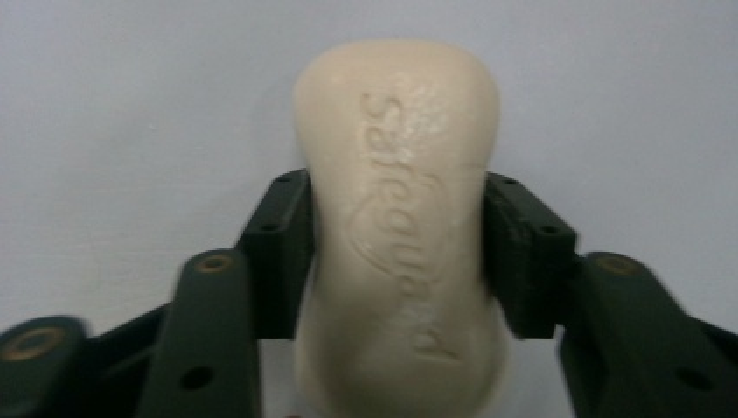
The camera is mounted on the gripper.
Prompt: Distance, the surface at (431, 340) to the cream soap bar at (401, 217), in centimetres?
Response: 2.6 centimetres

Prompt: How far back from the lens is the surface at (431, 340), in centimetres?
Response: 7.8 centimetres

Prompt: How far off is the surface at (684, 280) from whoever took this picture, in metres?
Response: 0.116 metres

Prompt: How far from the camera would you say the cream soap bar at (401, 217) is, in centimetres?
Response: 7.8 centimetres

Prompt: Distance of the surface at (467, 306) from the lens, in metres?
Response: 0.081 metres

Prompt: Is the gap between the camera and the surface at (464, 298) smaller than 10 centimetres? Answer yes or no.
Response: yes

